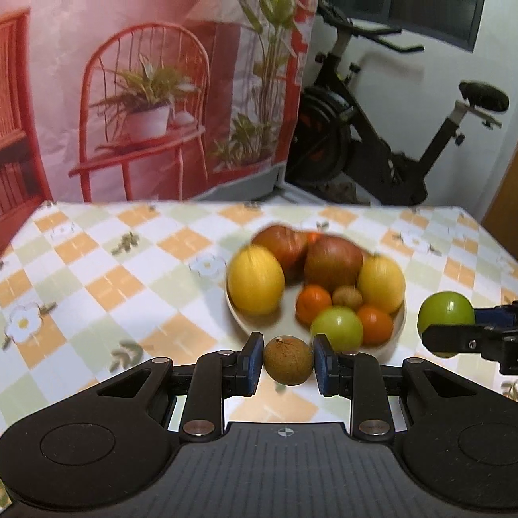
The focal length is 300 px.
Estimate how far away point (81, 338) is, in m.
0.244
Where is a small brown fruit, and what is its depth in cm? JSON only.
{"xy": [288, 360], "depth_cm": 14.0}
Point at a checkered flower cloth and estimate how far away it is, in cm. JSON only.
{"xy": [105, 279], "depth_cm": 30.8}
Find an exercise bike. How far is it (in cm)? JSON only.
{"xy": [390, 155], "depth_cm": 102.1}
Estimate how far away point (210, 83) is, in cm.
78.0
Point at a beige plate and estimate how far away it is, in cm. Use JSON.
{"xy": [397, 334], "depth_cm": 27.7}
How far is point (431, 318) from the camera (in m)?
0.195
